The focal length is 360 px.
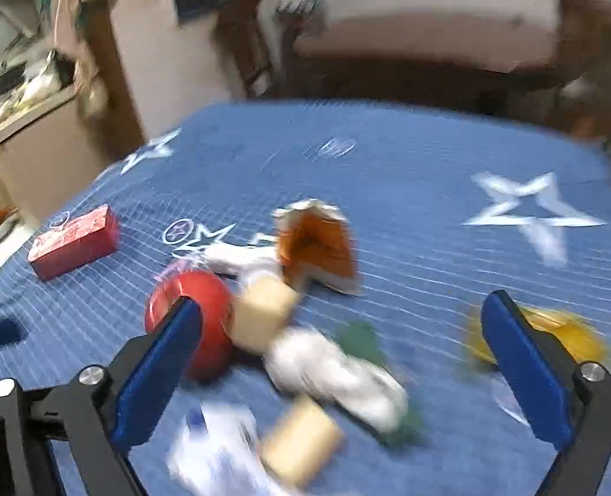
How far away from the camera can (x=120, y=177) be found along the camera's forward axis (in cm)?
51.6

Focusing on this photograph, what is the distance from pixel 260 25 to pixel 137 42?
2.333 feet

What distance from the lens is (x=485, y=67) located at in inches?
26.54

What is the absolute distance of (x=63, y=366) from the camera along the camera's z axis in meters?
0.26

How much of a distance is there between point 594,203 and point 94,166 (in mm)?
1796

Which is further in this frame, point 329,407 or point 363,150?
point 363,150

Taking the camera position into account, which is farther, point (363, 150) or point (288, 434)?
point (363, 150)

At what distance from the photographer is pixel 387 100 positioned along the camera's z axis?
2.916ft

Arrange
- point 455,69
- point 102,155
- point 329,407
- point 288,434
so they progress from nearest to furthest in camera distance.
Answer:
1. point 288,434
2. point 329,407
3. point 455,69
4. point 102,155

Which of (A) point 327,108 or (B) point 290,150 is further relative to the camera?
(A) point 327,108

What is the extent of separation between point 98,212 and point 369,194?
0.32 meters

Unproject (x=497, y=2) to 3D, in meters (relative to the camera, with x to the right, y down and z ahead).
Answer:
(0.930, -1.203, 1.270)

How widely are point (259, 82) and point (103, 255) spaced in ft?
5.21

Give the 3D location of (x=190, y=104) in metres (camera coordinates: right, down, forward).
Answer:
(-0.550, -0.649, 1.517)

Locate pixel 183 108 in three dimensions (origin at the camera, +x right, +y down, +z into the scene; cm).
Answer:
(-57.5, -61.7, 148.6)

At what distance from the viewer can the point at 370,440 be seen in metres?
0.19

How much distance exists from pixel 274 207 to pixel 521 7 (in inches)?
69.15

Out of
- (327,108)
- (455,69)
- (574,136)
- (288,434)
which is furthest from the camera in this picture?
(574,136)

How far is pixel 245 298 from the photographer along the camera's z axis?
22.7cm

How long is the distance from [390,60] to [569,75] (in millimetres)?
527

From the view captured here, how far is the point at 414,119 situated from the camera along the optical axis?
1.582 feet

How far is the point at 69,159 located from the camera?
1.33 m

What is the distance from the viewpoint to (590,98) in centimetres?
117.1
